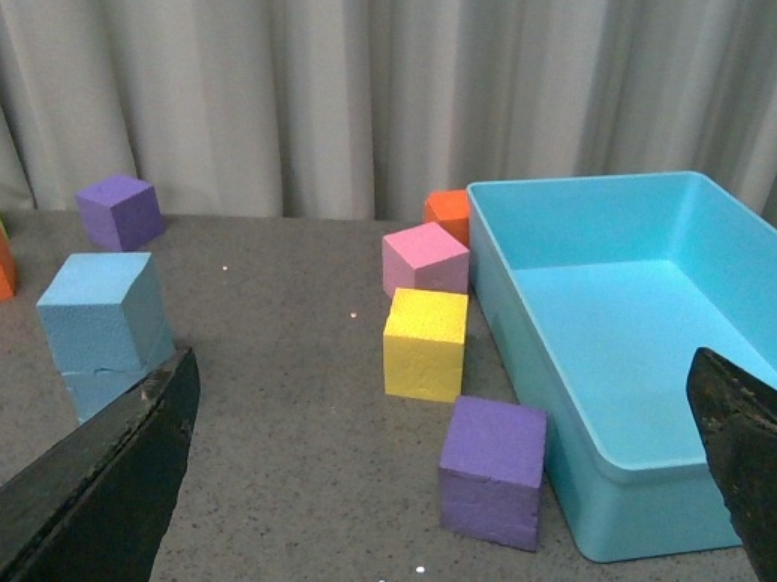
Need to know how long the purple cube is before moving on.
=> Probably 8.3 cm.
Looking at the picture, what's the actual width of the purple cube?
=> Somewhere near 5.9 cm.
